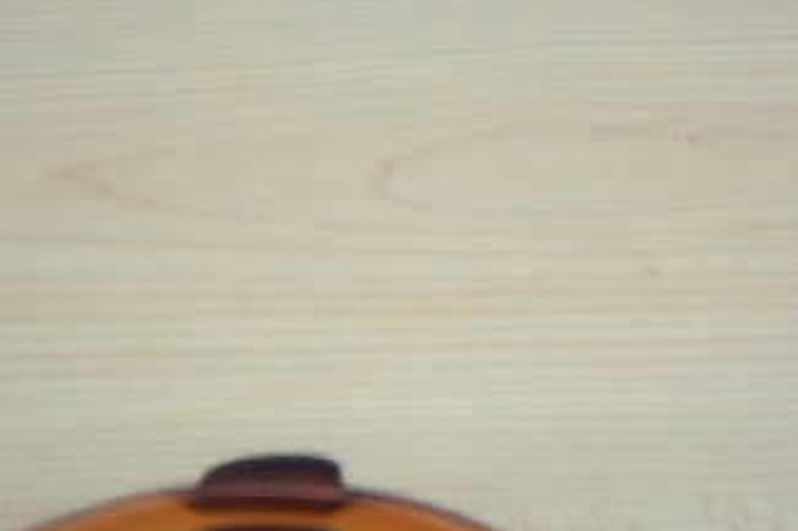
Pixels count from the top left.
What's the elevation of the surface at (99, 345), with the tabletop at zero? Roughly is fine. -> Approximately 0 inches
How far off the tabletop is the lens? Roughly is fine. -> Approximately 5 inches
